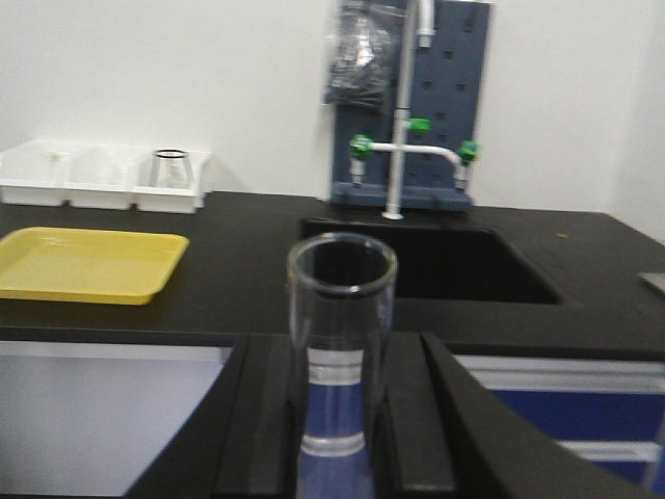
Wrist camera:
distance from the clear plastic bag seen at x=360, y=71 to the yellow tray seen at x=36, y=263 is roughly 84 centimetres
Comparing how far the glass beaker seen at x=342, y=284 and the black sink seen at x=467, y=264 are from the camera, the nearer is the glass beaker.
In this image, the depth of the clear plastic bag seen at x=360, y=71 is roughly 128 centimetres.
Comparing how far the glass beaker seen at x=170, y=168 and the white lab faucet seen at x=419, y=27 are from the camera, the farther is the glass beaker.
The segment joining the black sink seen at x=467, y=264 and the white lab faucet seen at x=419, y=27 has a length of 61 centimetres.
